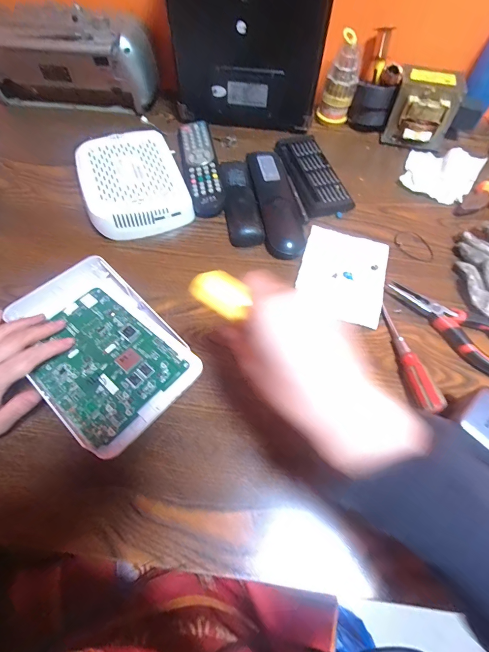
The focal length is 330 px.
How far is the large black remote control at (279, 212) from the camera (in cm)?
44.9
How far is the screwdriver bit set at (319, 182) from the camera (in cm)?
47.9
